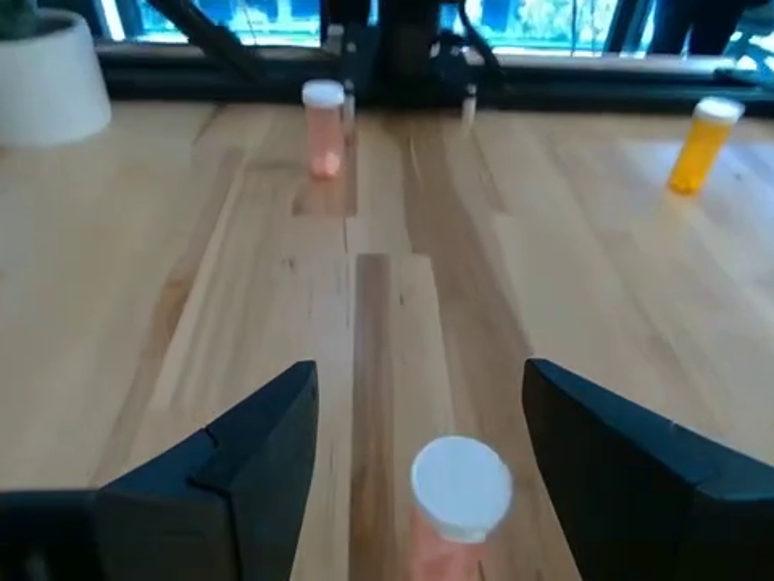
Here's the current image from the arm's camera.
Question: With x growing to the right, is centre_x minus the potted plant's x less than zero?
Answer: No

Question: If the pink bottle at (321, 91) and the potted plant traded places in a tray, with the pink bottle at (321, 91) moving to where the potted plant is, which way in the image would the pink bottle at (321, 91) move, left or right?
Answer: Left

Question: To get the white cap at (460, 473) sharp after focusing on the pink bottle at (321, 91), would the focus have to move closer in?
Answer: Yes

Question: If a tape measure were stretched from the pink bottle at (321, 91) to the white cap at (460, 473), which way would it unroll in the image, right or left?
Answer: Right

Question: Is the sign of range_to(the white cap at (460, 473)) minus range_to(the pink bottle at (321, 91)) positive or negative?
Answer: Negative

